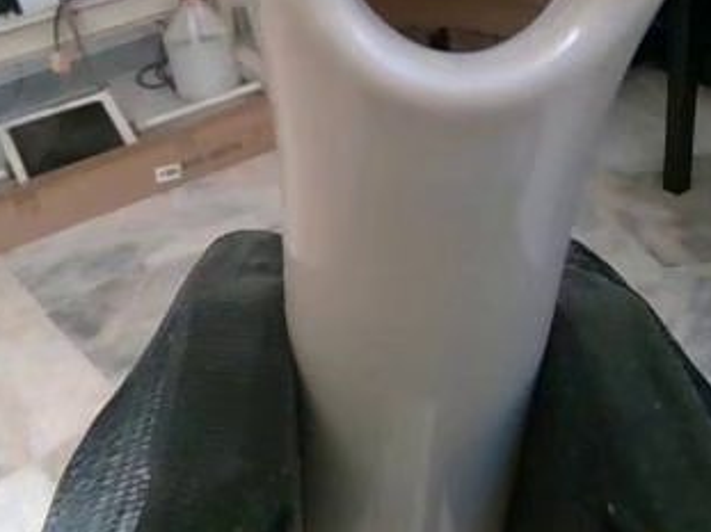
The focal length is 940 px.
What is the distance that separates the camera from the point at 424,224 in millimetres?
60

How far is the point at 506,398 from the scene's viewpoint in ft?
0.237

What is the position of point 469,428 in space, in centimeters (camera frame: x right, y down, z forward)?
(0.9, 1.2, 7.3)

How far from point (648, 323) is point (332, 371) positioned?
0.027 metres

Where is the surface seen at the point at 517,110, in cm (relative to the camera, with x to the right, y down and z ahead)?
(1.0, -1.0, 5.8)

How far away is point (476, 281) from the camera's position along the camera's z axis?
6.3 centimetres

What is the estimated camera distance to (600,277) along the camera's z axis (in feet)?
0.273

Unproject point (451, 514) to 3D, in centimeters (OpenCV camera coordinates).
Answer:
(0.8, 2.1, 8.0)

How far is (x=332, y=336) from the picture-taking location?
2.68 inches

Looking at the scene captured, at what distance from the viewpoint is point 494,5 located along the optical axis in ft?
0.221

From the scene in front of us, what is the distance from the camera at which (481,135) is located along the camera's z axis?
58mm

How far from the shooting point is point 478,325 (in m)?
0.066

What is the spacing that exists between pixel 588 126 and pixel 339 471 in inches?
1.36

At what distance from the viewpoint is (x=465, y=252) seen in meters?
0.062
